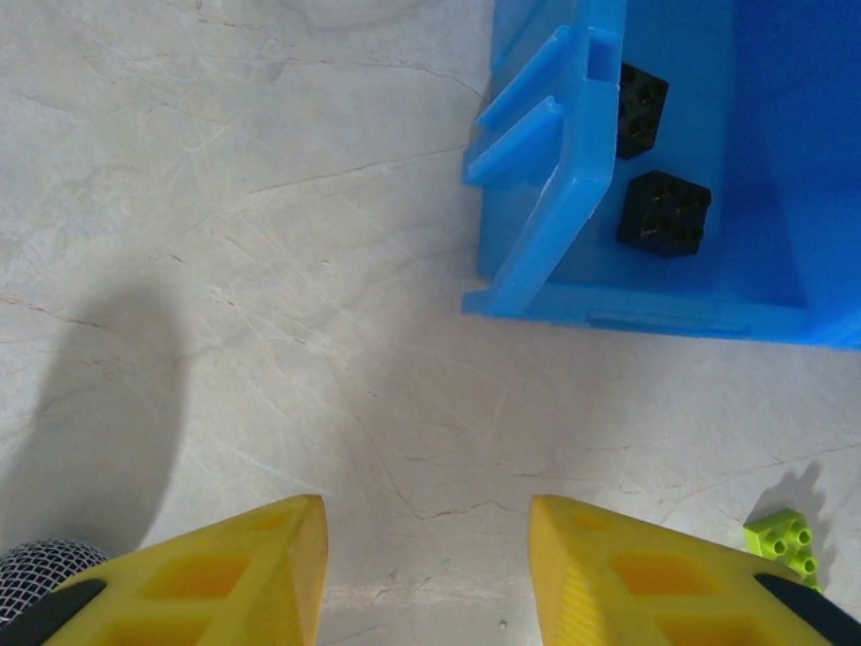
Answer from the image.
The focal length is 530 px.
In the gripper's forward direction, the gap from the tips to the lime green lego located at (778, 537) measures 12.5 centimeters.
The arm brings its fingertips to the blue bin located at (760, 121) by translating the gripper 15.9 centimeters to the right, 5.0 centimeters up and 19.5 centimeters forward.
On the wrist cam picture, the lime green lego located at (778, 537) is away from where the fingers aim, vertically, by 14.4 centimeters down.
The lateral move that lines the hand up with the lime green lego located at (778, 537) is 18.2 centimeters to the right.
